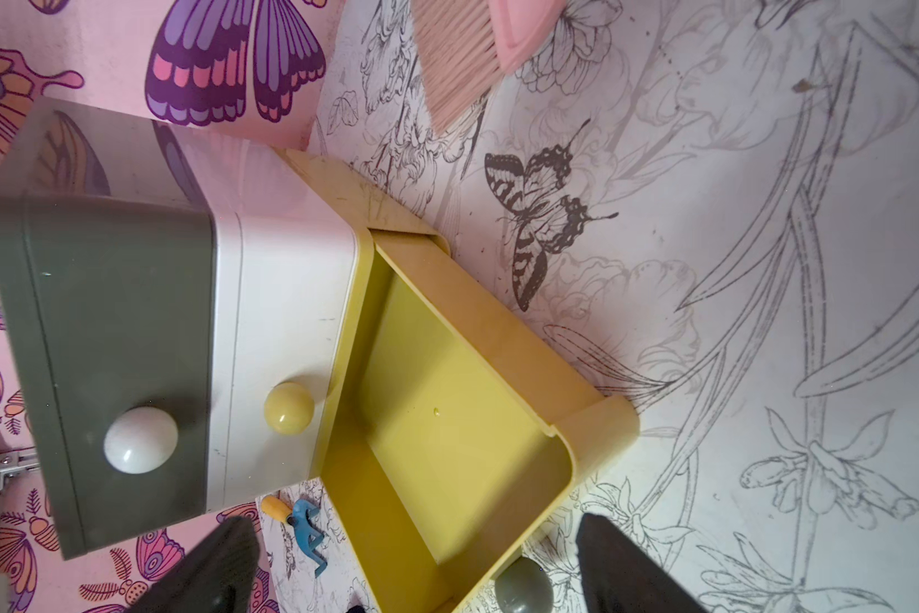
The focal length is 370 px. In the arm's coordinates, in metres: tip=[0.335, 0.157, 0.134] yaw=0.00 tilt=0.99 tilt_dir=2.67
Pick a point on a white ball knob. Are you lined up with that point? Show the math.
White ball knob: pixel (144, 433)
Spot straight below the gripper: (587, 460)
Error right in the image ≈ -0.137 m
Error up in the image ≈ -0.003 m
Image right, in the arm's axes = (cos(yaw), sin(yaw)) = (cos(0.00), sin(0.00)) = (1.000, 0.000)
Image up, in the arm's axes = (-sin(yaw), cos(yaw)) = (0.000, 1.000)
Move = error right × image right + error up × image up = -0.137 × (1.000, 0.000) + (-0.003) × (0.000, 1.000) = (-0.137, -0.003) m
New position = tip + move = (0.335, 0.157) + (-0.137, -0.003) = (0.198, 0.154) m
Distance to move = √((-0.137)² + (-0.003)²) = 0.137 m
Lined up (within 0.02 m)? 0.137 ≥ 0.02, so no
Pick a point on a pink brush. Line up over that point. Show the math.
Pink brush: pixel (477, 38)
Spot straight below the gripper: (587, 460)
Error right in the image ≈ -0.091 m
Error up in the image ≈ 0.197 m
Image right, in the arm's axes = (cos(yaw), sin(yaw)) = (cos(0.00), sin(0.00)) = (1.000, 0.000)
Image up, in the arm's axes = (-sin(yaw), cos(yaw)) = (0.000, 1.000)
Move = error right × image right + error up × image up = -0.091 × (1.000, 0.000) + 0.197 × (0.000, 1.000) = (-0.091, 0.197) m
New position = tip + move = (0.335, 0.157) + (-0.091, 0.197) = (0.244, 0.354) m
Distance to move = √((-0.091)² + 0.197²) = 0.217 m
Already lined up (within 0.02 m)? 0.217 ≥ 0.02, so no
